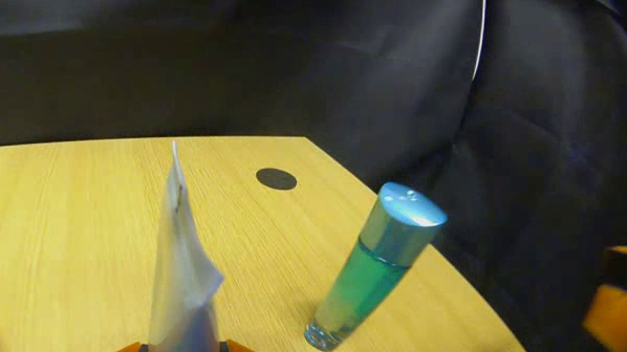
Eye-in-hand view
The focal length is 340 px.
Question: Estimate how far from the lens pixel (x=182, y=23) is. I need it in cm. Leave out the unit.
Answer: 36

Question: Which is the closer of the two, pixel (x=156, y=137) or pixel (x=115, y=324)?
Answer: pixel (x=115, y=324)

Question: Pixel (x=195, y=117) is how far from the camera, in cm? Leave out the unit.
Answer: 45

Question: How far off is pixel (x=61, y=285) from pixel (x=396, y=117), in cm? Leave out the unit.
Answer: 61

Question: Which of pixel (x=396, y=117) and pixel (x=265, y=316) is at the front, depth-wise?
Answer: pixel (x=265, y=316)

